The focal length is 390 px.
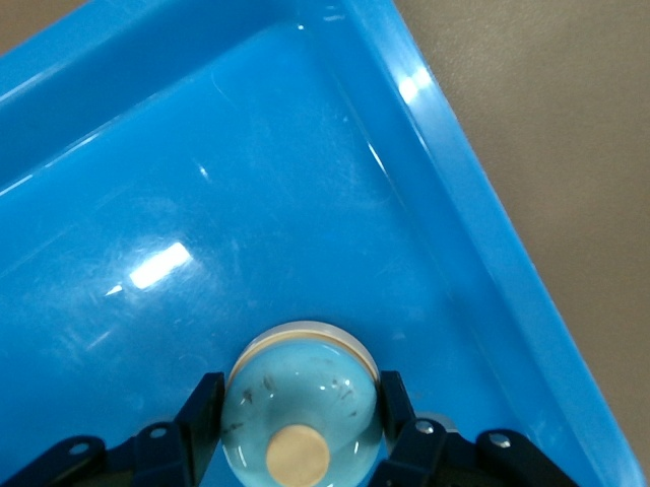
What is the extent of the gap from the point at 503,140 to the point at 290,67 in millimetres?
92

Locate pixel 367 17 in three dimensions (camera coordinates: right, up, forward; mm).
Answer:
(13, 76, 131)

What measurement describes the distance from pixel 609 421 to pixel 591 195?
87 mm

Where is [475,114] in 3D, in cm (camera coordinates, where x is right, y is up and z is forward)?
(6.1, 5.4, 16.1)

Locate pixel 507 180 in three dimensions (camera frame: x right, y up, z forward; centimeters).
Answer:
(7.5, 2.7, 16.2)

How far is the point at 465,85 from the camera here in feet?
0.528

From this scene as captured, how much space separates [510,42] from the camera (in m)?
0.159

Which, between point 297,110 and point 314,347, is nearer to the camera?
point 314,347

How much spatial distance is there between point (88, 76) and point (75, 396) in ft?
0.441

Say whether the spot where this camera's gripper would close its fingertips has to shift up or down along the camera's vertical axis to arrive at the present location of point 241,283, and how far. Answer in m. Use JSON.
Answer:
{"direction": "up", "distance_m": 0.043}

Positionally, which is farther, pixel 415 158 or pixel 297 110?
pixel 297 110

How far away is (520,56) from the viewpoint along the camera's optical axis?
159 millimetres

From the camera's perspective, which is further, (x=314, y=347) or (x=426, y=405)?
(x=426, y=405)

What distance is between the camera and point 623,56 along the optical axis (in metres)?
0.158

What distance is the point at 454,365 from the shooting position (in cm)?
16.5

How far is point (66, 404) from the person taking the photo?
17.3cm

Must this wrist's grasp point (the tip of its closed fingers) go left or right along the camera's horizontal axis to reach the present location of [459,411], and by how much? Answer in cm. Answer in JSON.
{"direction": "right", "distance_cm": 6.7}

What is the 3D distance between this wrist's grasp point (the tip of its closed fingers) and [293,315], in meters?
0.030

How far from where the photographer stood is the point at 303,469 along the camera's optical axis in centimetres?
11.7

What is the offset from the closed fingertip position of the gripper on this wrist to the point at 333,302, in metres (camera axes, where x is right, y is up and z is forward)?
(0.014, 0.035, 0.002)

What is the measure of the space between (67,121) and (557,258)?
20.6 cm

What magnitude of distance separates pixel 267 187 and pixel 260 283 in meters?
0.041

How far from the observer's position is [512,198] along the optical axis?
163 millimetres

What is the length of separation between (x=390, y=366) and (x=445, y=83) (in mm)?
120

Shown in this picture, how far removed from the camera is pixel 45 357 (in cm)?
17.2
